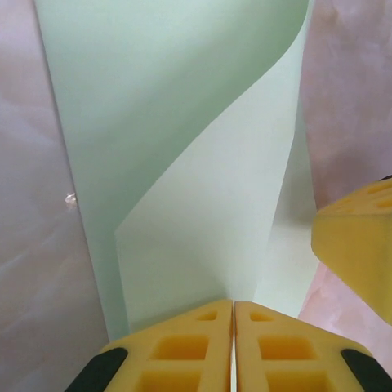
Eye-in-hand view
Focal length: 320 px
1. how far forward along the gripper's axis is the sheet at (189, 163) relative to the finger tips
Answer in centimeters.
The sheet at (189, 163): 3.2 centimeters.
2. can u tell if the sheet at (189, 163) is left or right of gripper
From what I can see, left.
